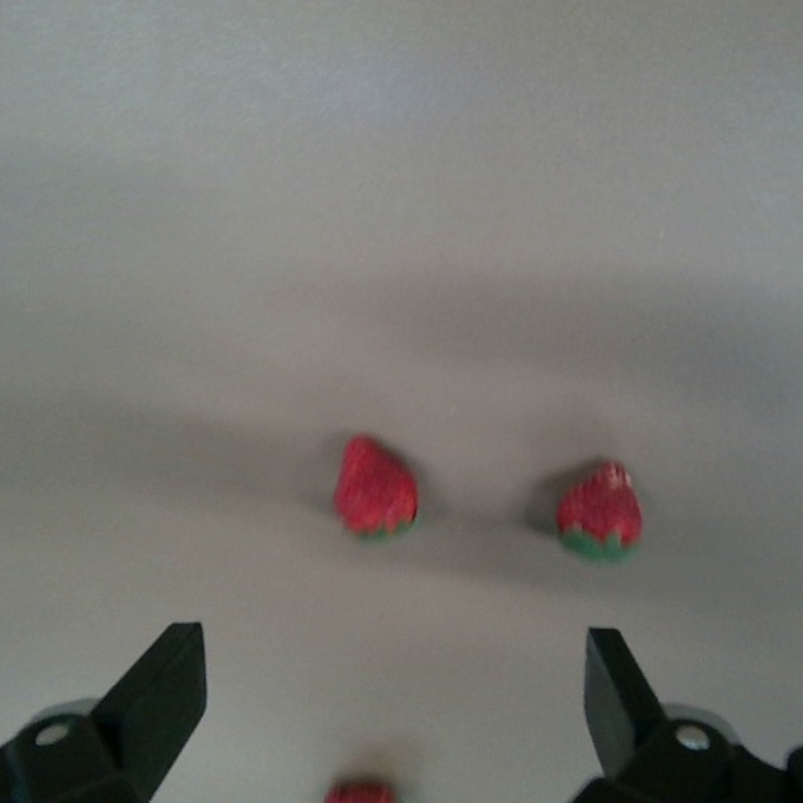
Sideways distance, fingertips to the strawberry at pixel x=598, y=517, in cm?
6.7 cm to the right

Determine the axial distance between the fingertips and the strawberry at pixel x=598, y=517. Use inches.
2.8 in

